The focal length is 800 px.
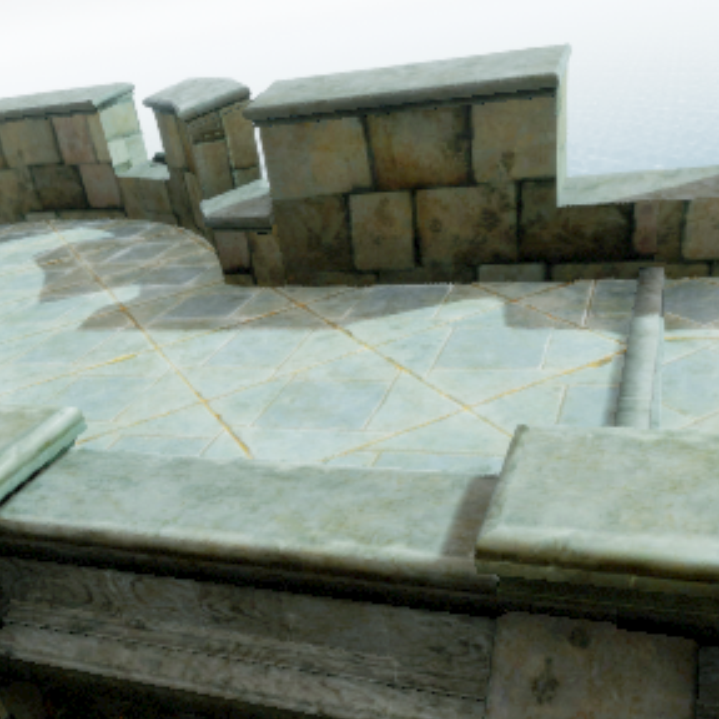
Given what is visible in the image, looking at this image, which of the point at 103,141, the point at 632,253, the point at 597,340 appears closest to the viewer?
the point at 597,340

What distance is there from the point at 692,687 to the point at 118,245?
825cm

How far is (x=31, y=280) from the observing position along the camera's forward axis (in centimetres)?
869

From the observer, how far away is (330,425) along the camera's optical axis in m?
4.68

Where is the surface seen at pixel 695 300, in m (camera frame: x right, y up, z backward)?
(2.30, 0.36, -5.68)

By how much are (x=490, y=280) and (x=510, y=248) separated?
0.99 feet

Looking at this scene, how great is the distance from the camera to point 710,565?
2.60 m

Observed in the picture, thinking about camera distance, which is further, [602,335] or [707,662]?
[602,335]

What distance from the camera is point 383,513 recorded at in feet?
11.5

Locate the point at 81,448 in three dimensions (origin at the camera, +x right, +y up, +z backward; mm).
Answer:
(-1593, -520, -4503)

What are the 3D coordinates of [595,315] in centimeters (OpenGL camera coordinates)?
(162, 27, -568)

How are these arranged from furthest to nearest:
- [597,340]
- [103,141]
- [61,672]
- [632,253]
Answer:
[103,141] > [632,253] > [597,340] > [61,672]

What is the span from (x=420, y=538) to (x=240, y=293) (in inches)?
173

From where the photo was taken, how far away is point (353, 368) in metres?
5.41

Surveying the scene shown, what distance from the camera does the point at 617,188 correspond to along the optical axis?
626 cm

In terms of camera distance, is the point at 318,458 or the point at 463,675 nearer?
the point at 463,675

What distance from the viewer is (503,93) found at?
601 centimetres

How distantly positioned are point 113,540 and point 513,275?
3991 millimetres

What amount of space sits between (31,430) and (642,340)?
11.8ft

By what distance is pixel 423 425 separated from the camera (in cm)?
453

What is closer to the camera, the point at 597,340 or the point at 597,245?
the point at 597,340

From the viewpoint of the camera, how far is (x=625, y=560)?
2694 millimetres

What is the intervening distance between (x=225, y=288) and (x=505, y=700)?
5197 mm
